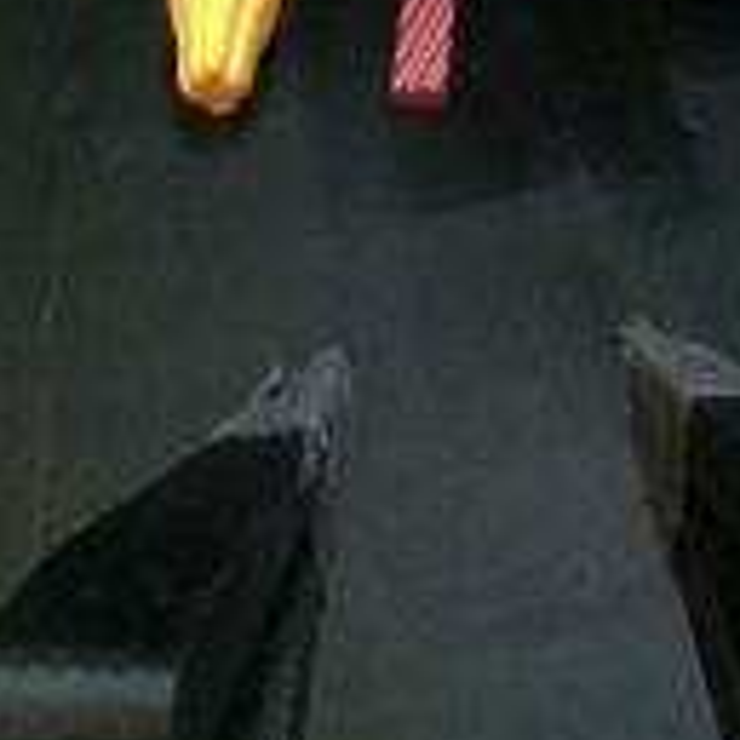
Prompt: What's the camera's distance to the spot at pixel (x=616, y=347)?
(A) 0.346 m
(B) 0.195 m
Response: (A)

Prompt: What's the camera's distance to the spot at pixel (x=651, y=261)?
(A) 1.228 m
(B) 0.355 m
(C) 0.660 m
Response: (B)

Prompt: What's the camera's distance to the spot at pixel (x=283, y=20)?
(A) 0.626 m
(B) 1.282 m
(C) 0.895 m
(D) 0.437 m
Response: (D)

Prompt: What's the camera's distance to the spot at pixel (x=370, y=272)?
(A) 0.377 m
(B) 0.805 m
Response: (A)

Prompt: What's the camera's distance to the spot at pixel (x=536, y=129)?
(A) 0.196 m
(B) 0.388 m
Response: (B)

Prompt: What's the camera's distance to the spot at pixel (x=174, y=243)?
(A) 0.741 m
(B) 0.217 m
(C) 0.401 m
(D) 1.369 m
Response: (C)

